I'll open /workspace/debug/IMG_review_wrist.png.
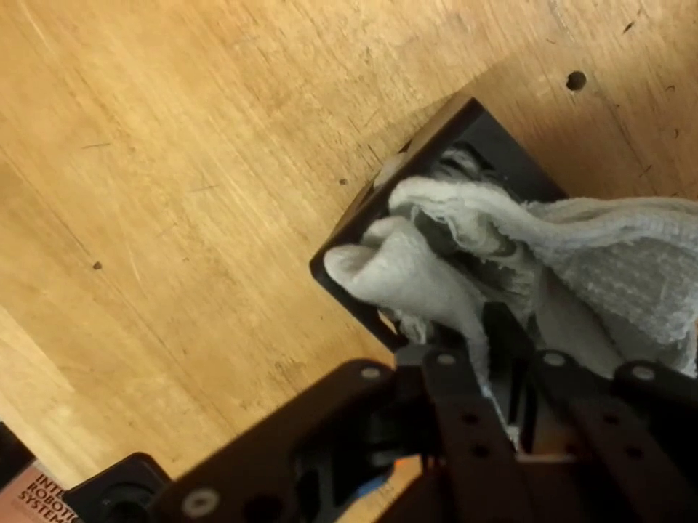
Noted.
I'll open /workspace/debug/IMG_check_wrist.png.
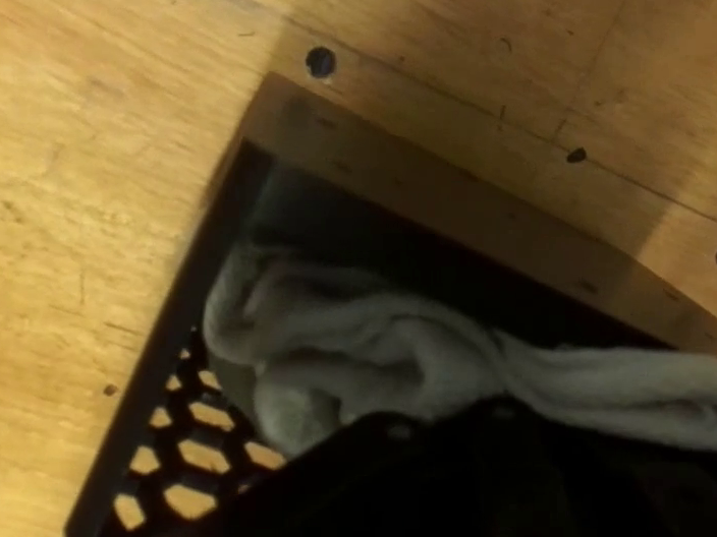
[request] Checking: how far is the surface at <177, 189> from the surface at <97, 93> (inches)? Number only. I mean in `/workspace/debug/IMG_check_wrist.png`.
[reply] 1.5
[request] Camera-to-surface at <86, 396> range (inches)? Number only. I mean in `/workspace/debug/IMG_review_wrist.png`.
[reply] 15.0
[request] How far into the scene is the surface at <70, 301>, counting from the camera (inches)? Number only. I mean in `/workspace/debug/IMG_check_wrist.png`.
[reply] 10.0
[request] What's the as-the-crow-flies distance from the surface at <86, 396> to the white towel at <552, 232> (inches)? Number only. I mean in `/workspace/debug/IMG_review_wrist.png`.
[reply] 13.9
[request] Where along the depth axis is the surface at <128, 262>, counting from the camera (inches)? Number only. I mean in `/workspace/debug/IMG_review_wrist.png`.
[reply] 13.6
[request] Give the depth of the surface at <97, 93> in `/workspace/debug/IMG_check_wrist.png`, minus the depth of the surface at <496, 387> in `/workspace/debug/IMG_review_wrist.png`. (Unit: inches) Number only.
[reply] 3.3
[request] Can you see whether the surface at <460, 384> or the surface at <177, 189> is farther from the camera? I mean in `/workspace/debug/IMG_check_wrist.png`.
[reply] surface at <177, 189>
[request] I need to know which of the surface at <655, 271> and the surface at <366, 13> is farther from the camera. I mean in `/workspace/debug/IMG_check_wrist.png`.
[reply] surface at <655, 271>
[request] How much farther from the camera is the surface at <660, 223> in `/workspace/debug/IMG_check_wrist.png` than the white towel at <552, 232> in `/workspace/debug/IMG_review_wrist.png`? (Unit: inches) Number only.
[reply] 4.6
